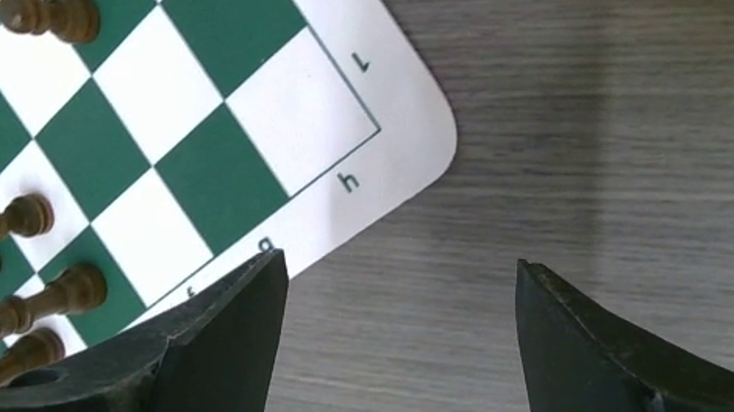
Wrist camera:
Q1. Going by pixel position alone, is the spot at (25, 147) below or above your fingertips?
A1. Above

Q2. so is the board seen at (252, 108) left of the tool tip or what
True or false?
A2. True

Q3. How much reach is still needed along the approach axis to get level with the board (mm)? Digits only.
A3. 60

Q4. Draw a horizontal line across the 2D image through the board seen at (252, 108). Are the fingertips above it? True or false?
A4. False

